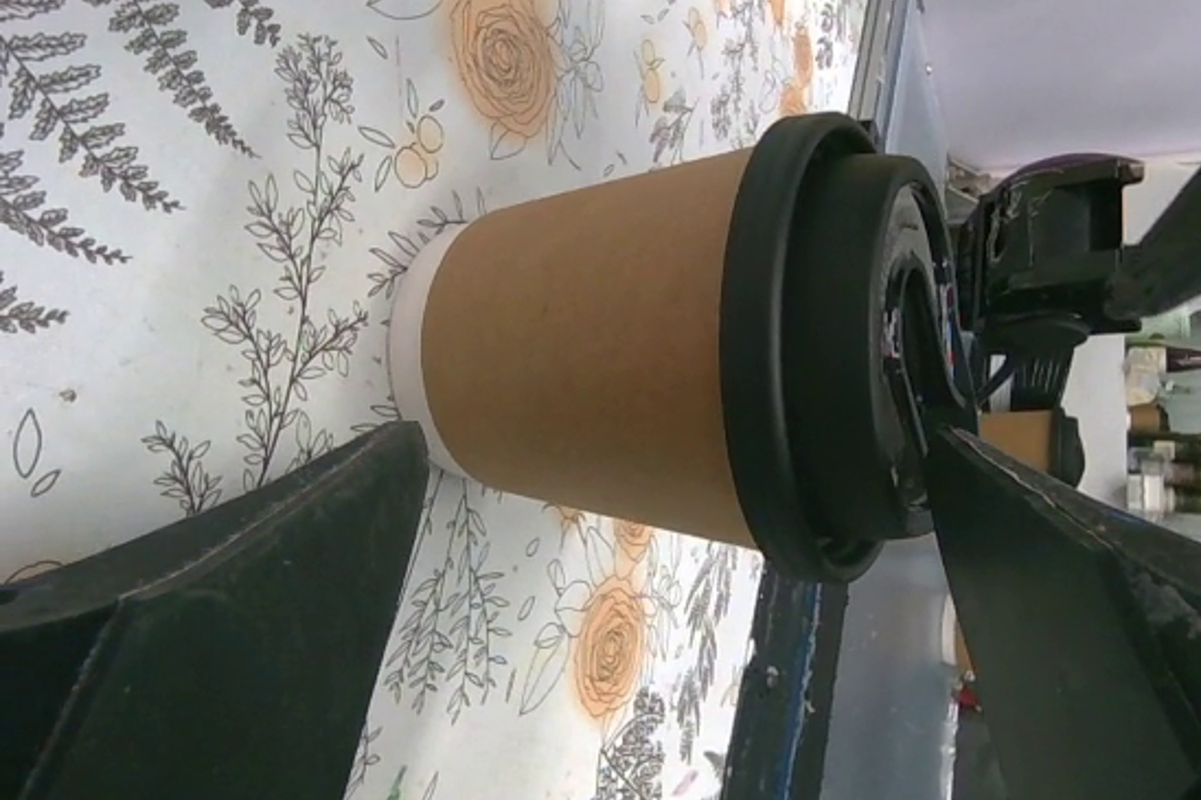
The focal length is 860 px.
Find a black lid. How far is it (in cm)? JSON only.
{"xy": [840, 364], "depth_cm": 12.9}
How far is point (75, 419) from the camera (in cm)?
12.6
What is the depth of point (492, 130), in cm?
21.2
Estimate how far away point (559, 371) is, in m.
0.152
